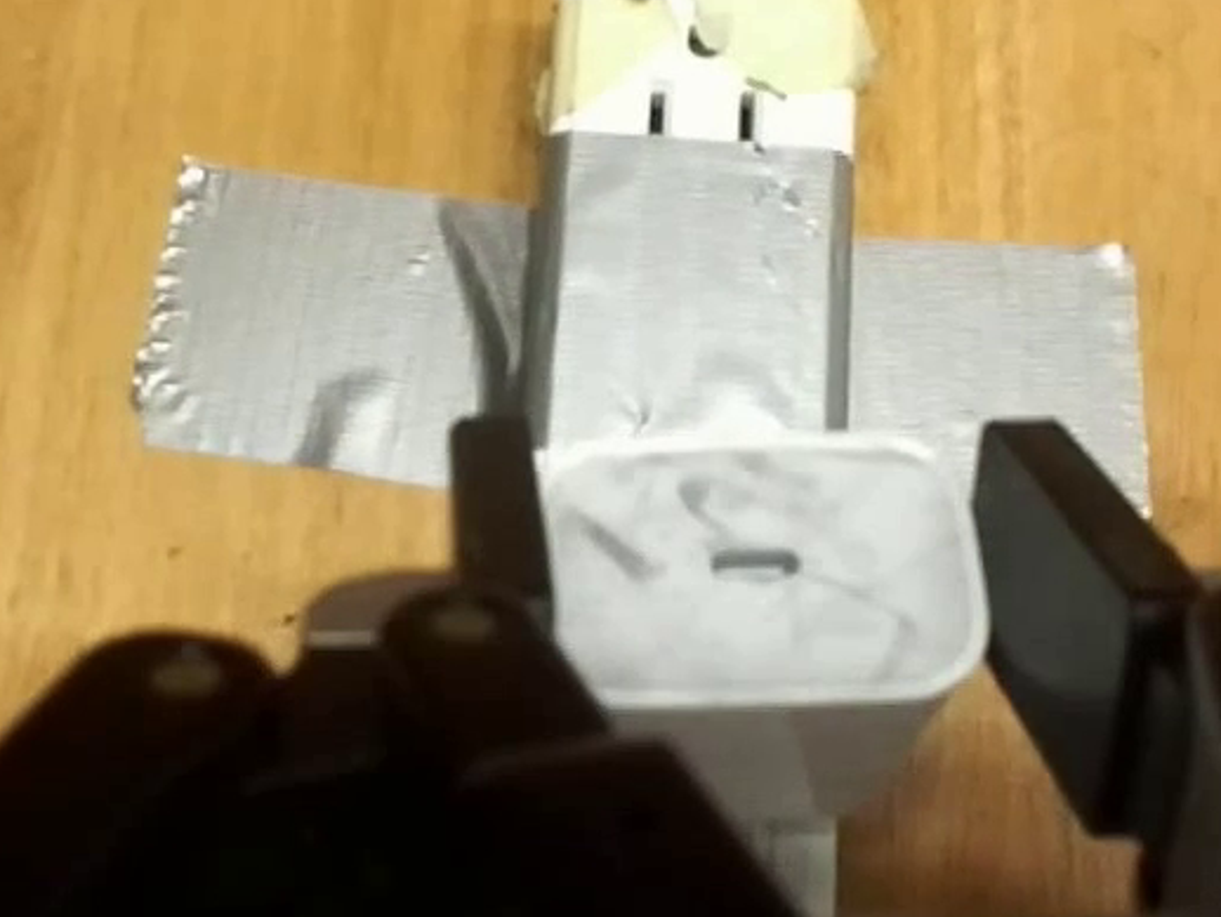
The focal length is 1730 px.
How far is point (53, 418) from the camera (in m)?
0.27
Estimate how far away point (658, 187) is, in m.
0.24
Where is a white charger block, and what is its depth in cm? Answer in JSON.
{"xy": [771, 585], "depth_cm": 16.1}
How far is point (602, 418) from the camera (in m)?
0.23
